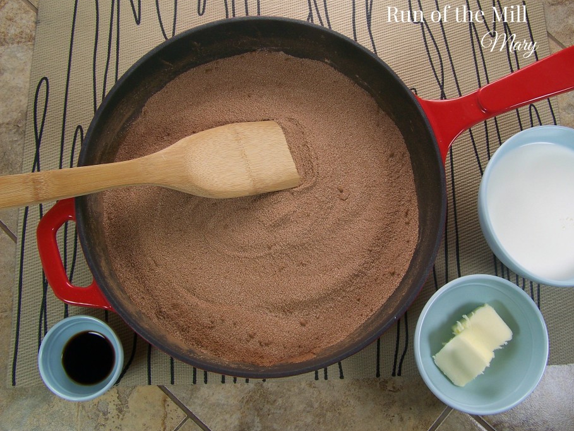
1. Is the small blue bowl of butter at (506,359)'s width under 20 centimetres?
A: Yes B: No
A
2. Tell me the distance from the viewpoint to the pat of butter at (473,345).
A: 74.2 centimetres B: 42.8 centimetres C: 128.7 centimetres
B
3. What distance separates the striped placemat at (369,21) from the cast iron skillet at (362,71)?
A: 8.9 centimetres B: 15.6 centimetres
A
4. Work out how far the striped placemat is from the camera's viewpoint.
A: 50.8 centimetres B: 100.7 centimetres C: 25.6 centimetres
A
